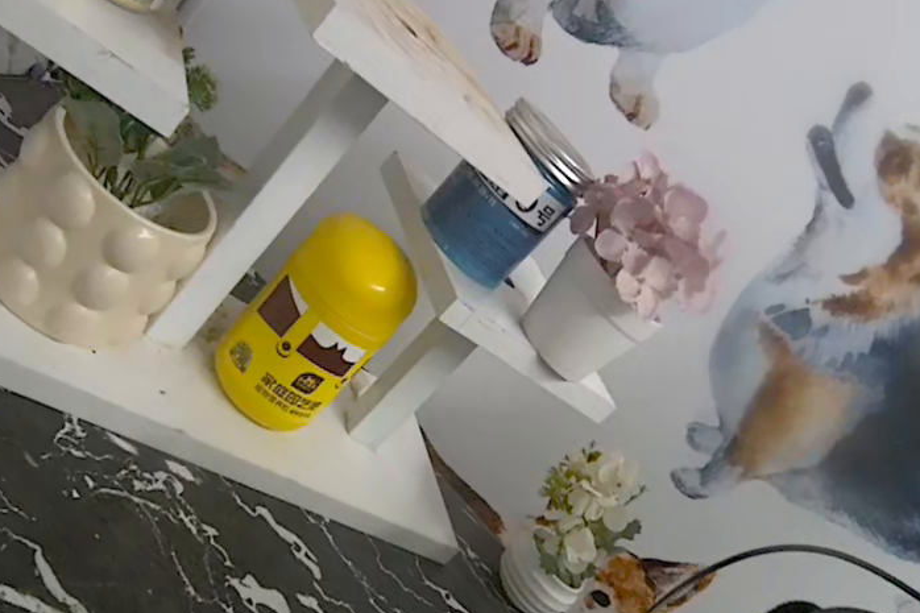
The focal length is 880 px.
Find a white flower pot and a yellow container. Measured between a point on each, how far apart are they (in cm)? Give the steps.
White flower pot: at (580, 327), depth ≈ 49.8 cm
Yellow container: at (334, 306), depth ≈ 49.1 cm
Offset in the image plane ≈ 13.8 cm
Depth offset = 49.8 - 49.1 = 0.7 cm
Total distance = √(offset in the image plane² + depth offset²) = √(13.8² + 0.7²) = 13.8 cm
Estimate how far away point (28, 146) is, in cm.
41.7
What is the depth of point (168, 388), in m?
0.49
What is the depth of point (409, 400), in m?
0.60
